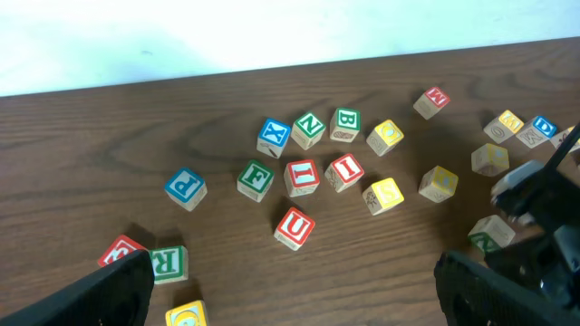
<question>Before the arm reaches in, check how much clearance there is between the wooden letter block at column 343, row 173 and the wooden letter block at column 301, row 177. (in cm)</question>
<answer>1.9</answer>
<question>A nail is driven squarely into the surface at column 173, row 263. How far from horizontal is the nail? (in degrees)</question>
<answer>88</answer>
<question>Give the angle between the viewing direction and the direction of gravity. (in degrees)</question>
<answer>27</answer>
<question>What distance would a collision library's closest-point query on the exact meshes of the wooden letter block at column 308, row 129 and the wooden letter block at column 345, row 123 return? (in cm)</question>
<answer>1.4</answer>
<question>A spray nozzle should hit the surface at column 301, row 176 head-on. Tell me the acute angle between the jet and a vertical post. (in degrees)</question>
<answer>3</answer>
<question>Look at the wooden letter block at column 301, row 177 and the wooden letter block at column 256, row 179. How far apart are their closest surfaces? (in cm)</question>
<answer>1.6</answer>
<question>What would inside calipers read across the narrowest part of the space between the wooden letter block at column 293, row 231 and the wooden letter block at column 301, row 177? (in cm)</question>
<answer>2.4</answer>
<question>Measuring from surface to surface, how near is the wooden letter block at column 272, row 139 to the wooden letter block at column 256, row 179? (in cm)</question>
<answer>2.7</answer>
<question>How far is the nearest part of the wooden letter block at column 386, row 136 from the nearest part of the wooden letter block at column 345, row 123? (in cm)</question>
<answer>1.9</answer>
